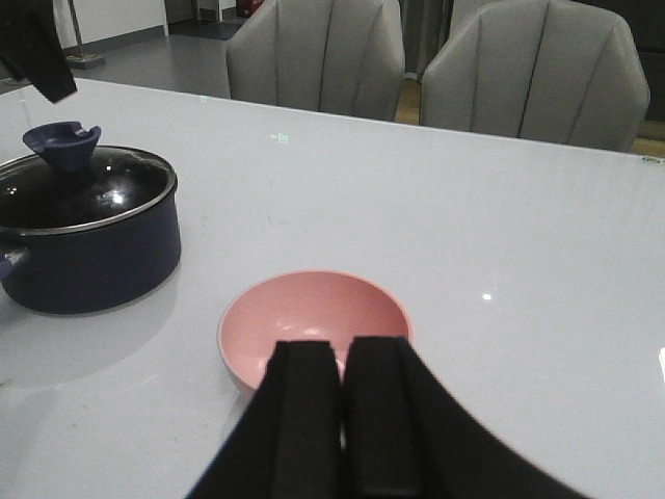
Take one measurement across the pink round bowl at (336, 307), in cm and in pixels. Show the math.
Real span ≈ 13.6 cm
Opposite edges: (218, 345), (397, 302)
Apparent span = √((397 - 218)² + (345 - 302)²) = 184 px
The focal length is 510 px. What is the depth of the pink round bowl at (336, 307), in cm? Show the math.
Distance = focal length × real span / apparent span = 510 × 13.6 / 184 = 37.7 cm
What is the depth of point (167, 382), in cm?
38.8
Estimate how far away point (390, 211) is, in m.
0.626
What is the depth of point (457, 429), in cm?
8.1
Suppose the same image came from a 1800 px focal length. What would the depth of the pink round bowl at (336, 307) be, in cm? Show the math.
Distance = focal length × real span / apparent span = 1800 × 13.6 / 184 = 133.0 cm
